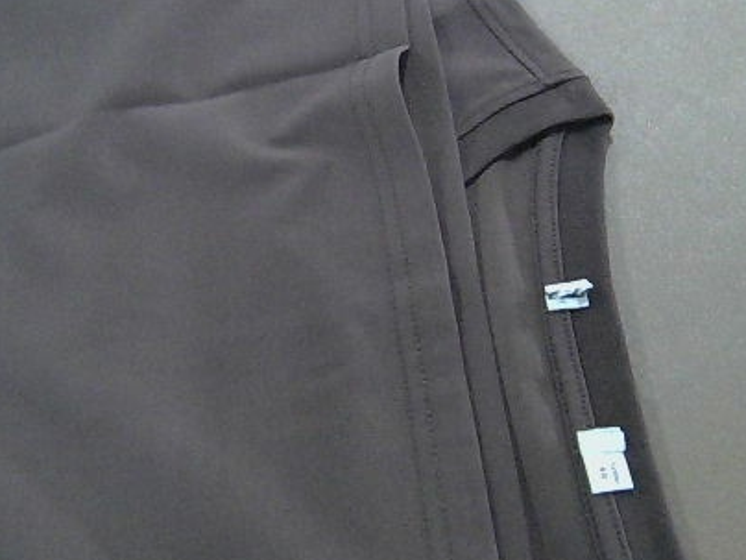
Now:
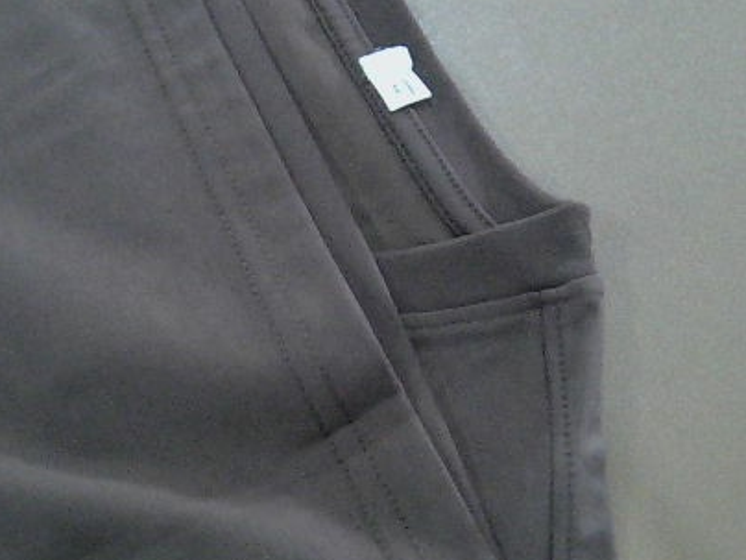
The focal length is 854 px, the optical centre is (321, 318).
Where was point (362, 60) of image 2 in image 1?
[580, 434]
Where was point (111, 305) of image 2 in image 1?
out of view
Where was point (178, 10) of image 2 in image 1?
[437, 337]
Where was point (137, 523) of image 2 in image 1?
out of view
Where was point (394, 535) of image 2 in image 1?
out of view
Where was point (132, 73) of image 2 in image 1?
[387, 386]
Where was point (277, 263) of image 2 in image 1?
out of view
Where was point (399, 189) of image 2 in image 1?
out of view
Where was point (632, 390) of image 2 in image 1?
out of view
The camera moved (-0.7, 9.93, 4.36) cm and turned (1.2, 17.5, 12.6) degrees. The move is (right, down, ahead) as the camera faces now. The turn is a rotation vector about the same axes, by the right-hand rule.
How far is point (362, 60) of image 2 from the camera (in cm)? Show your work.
Match in image 1: (580, 434)
Lens distortion: small
Corrected for the turn = (580, 434) rotated by (-1.2, -17.5, -12.6) degrees = (334, 418)
Shift in y = 418 - 60 = 358 px
Pixels from centre = 418 - 318 = 100 px
Depth = (focal length · move down - pixels from centre · move ahead) / shift = (854 · 9.93 - 100 · 4.36) / 358 = (8480.22 - 436) / 358 = 8044.22 / 358 = 22.5 cm
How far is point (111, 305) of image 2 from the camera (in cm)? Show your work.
Match in image 1: out of view, so can't triangulate
Depth by eye ≈ 21.1 cm
